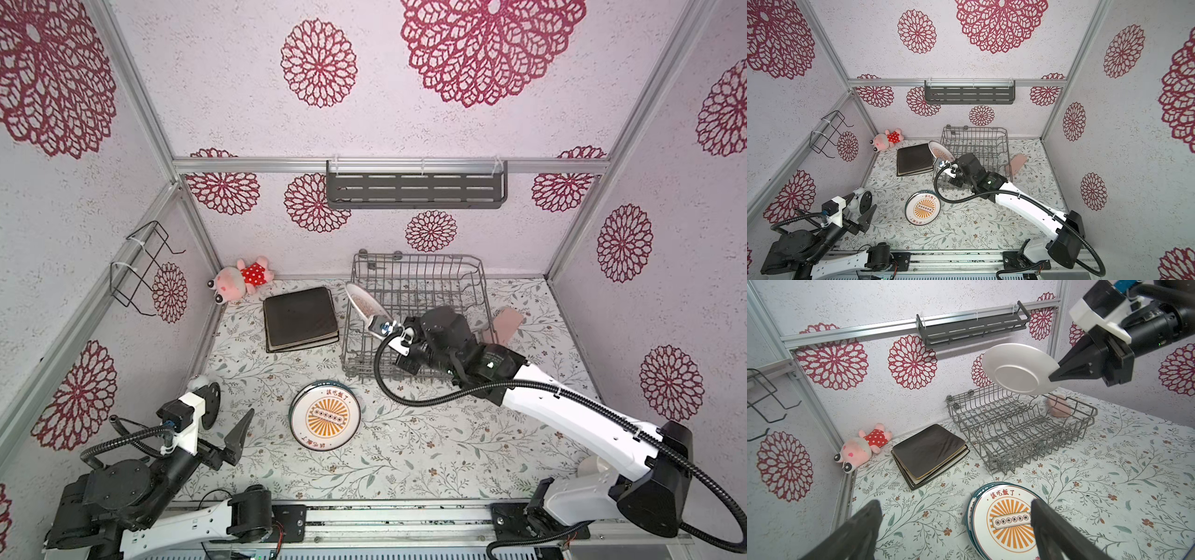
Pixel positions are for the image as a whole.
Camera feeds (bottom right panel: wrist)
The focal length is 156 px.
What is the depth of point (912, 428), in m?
0.787
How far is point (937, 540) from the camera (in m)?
0.366
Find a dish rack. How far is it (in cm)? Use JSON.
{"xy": [1020, 427], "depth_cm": 65.9}
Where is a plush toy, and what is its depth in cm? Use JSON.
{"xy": [860, 444], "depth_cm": 59.1}
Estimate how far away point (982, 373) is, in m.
0.842
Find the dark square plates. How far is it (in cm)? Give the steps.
Pixel: (927, 449)
Edge pixels: (900, 470), (959, 437)
Apparent span = √((959 − 900)² + (470 − 437)²) = 68 px
True span ≈ 22.0 cm
Distance = focal length × true span / apparent span = 156 × 22.0 / 68 = 50.5 cm
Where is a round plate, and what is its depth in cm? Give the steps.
Pixel: (1015, 369)
Edge pixels: (981, 362), (1050, 374)
Apparent span = √((1050 − 981)² + (374 − 362)²) = 70 px
True span ≈ 14.8 cm
Distance = focal length × true span / apparent span = 156 × 14.8 / 70 = 33.0 cm
